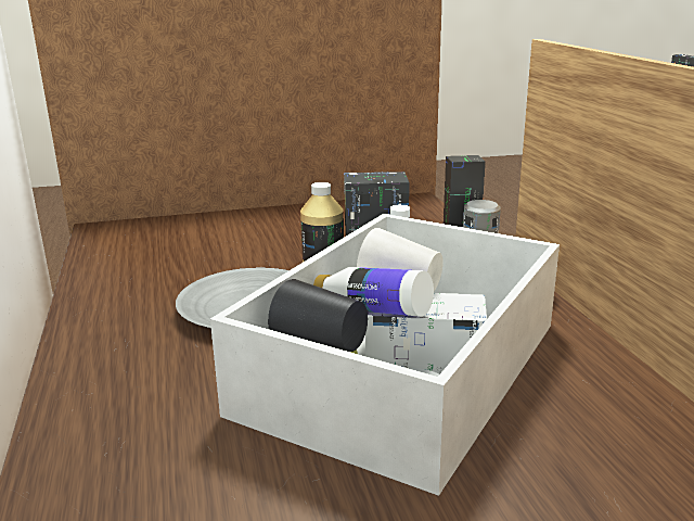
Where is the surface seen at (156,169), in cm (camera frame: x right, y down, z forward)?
(-36.6, -17.4, 136.3)

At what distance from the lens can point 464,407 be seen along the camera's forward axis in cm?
66.6

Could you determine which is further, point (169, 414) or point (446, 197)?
point (446, 197)

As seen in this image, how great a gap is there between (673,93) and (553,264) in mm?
404

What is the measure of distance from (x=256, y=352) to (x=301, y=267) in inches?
6.50

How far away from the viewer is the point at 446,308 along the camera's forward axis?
2.681 ft

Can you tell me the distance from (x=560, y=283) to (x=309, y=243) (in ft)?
2.076

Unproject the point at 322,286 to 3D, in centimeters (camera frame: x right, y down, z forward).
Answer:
(-2.9, 3.1, 84.2)

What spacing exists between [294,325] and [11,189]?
677 mm

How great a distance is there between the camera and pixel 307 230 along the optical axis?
1.103m

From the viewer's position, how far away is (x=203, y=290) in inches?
41.03

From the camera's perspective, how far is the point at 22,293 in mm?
1160

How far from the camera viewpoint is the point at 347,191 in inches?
42.19

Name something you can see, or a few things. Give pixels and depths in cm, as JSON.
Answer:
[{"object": "bottle", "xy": [320, 220], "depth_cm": 108.8}, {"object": "cup", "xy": [318, 316], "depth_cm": 73.2}]

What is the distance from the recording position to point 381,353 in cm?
82.1

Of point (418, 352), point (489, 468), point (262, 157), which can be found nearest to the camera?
point (489, 468)

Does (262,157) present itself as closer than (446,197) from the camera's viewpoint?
No

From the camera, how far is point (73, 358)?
0.892m
